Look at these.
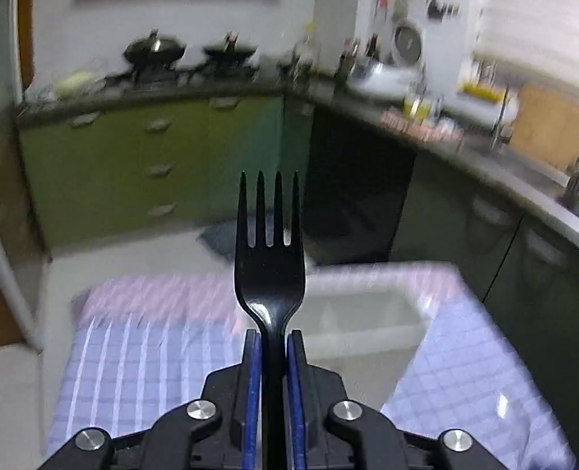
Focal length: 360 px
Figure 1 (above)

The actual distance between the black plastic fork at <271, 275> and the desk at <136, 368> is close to 0.325 m.
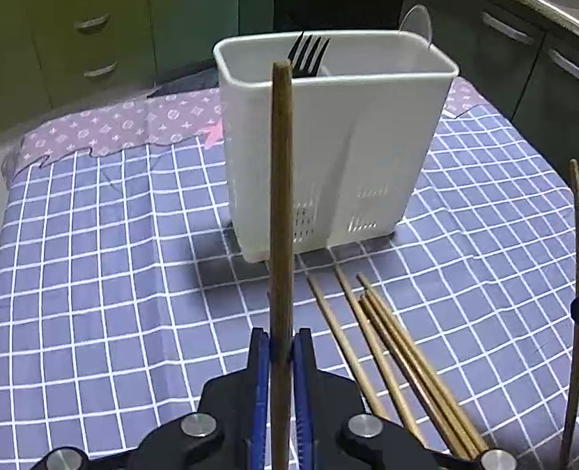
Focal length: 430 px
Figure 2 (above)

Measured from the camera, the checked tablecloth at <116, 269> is 0.320 m away.
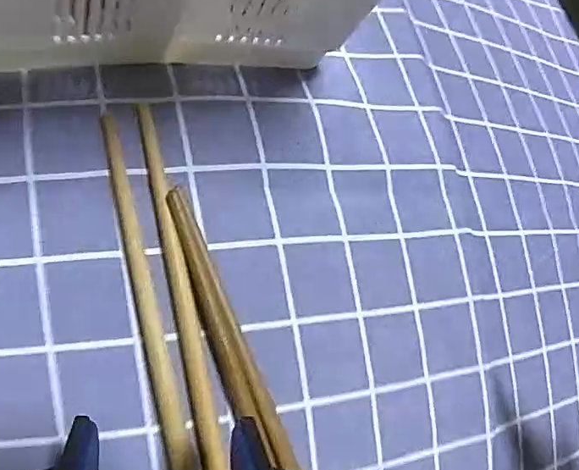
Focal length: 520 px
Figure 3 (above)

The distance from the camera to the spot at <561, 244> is 0.248 m.
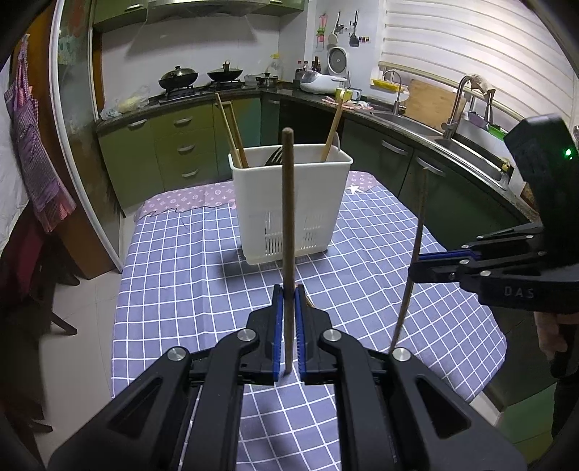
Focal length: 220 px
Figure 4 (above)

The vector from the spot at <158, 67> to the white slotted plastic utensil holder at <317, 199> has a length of 2.045 m.
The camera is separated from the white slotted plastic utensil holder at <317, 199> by 0.275 m.
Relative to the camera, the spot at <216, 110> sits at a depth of 1.394 m.
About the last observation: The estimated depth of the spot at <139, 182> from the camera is 1.393 m.
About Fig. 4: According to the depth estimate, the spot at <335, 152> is 0.282 m from the camera.
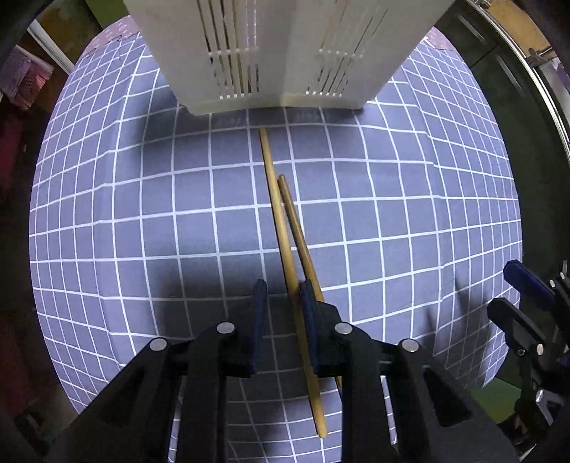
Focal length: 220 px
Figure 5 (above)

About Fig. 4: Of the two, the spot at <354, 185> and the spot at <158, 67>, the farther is the spot at <158, 67>.
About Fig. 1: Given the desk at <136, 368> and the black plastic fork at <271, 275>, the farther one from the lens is the desk.
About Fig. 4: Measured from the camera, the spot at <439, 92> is 0.881 m away.
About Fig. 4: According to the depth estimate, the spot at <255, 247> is 0.305 m from the camera.
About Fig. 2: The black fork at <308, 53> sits 0.264 m from the camera.
